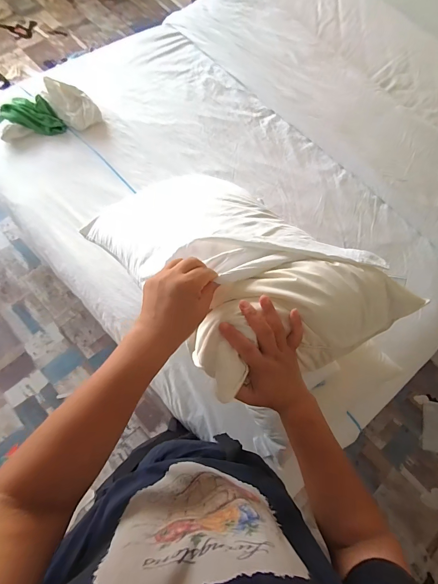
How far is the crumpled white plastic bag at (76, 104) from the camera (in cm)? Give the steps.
Opposite edges: (44, 76), (91, 127)
Physical size ~ 24.2 cm
Apparent size = sqrt((91 - 44)**2 + (127 - 76)**2) = 69 px
Focal length ~ 300 px
Depth = focal length * physical size / apparent size = 300 * 24.2 / 69 = 105.2 cm
